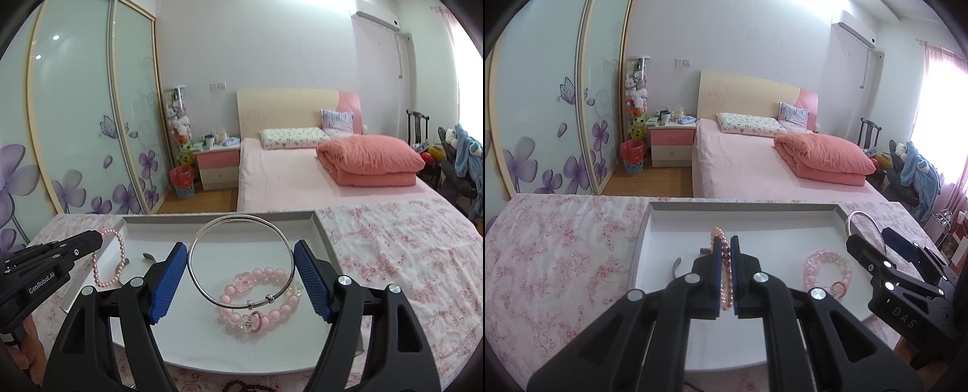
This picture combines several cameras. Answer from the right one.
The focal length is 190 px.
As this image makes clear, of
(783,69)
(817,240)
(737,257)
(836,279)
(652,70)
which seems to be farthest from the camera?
(783,69)

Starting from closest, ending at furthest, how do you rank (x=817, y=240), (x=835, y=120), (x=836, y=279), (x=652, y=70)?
(x=836, y=279) → (x=817, y=240) → (x=652, y=70) → (x=835, y=120)

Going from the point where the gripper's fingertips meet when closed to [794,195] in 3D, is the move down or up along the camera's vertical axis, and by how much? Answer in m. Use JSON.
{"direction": "up", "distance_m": 0.042}

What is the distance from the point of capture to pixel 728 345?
0.136m

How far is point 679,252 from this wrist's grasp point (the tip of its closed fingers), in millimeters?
113

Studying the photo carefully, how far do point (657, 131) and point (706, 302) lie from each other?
1.817 metres

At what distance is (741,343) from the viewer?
0.453 ft

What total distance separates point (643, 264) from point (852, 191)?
1343mm

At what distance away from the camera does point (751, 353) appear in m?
0.130

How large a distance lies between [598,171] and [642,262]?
156.9 cm

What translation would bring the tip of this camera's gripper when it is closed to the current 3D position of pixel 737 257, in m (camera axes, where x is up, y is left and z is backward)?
(0.003, -0.007, 0.034)

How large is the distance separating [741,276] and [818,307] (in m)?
0.039

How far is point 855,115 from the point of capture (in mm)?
2196

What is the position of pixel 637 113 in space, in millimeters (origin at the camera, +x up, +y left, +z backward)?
(854, 904, -1611)

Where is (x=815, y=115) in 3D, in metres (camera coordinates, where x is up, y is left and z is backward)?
(1.039, -1.150, -2.022)

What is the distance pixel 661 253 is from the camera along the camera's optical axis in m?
0.215

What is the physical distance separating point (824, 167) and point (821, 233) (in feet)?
3.023

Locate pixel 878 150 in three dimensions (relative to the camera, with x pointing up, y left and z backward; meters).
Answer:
(0.654, -2.137, -1.893)

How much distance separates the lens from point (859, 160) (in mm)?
1061

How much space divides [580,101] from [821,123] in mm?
2756

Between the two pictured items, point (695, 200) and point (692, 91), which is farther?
point (692, 91)

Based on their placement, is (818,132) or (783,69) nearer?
(783,69)

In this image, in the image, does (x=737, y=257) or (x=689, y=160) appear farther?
(x=689, y=160)

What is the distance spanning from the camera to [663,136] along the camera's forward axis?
166.5cm

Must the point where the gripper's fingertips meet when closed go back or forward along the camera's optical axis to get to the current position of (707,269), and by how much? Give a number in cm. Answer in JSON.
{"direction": "back", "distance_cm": 4.5}

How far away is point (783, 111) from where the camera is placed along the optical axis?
6.171ft

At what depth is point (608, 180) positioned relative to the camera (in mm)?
1554
